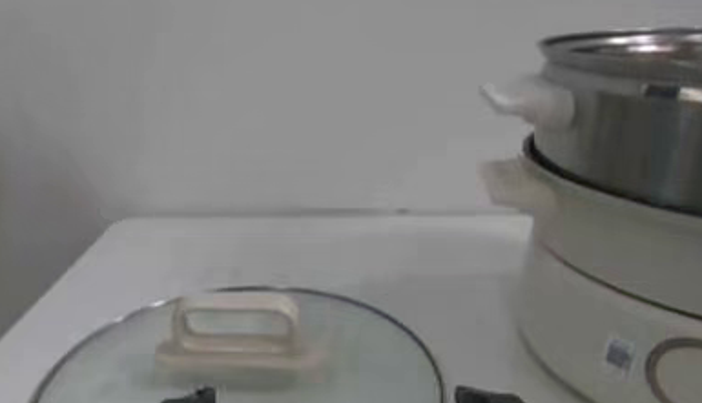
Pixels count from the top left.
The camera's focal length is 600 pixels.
> Looking at this photo, what's the depth of the spot at <166, 356>?
Somewhere near 0.404 meters.
> Give me the difference in range between the spot at <412, 183> and the cover at <234, 382>, the first being farther.
By about 0.321 meters.
> Depth to the spot at <51, 10>, please.
Approximately 0.670 meters.
> What's the camera's distance to the spot at <695, 73>?
Somewhere near 0.302 meters.
> Depth of the spot at <597, 208> from the viewer?
0.358 meters, roughly.
> How far from the camera would you say the spot at <398, 39> is?
Approximately 0.683 meters.
